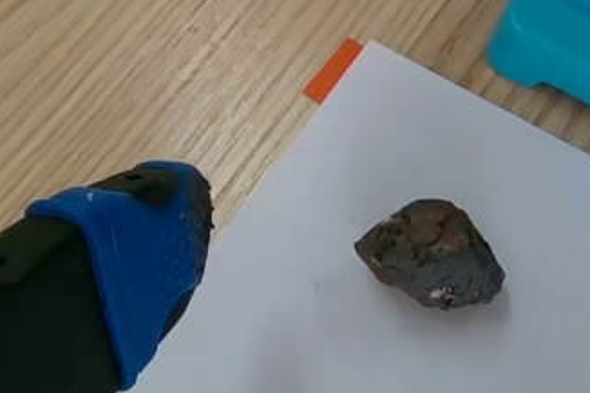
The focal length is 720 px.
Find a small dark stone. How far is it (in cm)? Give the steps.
Location: (426, 252)
Opposite edges: (396, 212), (463, 304)
Size in pixels = sqrt((463 - 396)^2 + (304 - 212)^2) = 114 px
True size ≈ 2.2 cm
Depth = focal length * true size / size in pixels = 720 * 2.2 / 114 = 13.9 cm
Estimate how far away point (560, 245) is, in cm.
15.3
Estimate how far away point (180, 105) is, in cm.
16.8
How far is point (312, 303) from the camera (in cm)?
14.8
